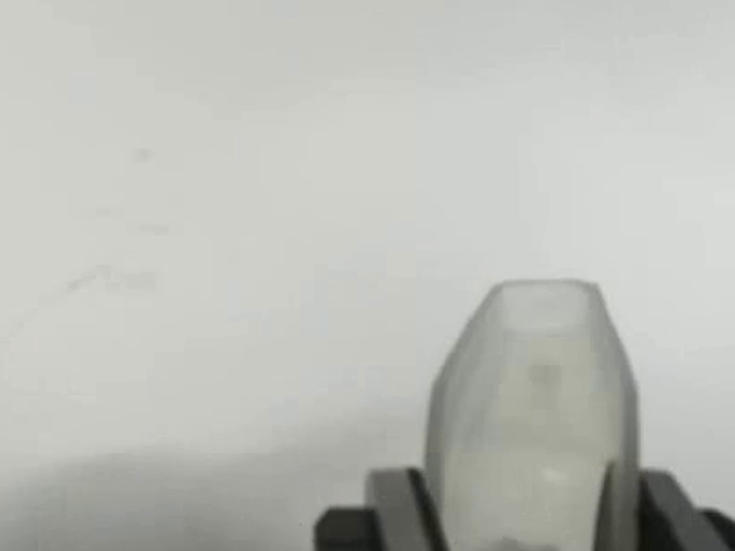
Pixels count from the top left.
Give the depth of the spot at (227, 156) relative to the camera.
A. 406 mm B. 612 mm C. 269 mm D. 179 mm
A.

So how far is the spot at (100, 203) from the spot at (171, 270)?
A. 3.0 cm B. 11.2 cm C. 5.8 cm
A.

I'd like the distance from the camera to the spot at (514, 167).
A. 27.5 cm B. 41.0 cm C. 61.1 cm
B.

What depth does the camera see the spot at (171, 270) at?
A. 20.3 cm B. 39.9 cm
B.

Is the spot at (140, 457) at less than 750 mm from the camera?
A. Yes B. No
A.

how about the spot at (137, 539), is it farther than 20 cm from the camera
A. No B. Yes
B.

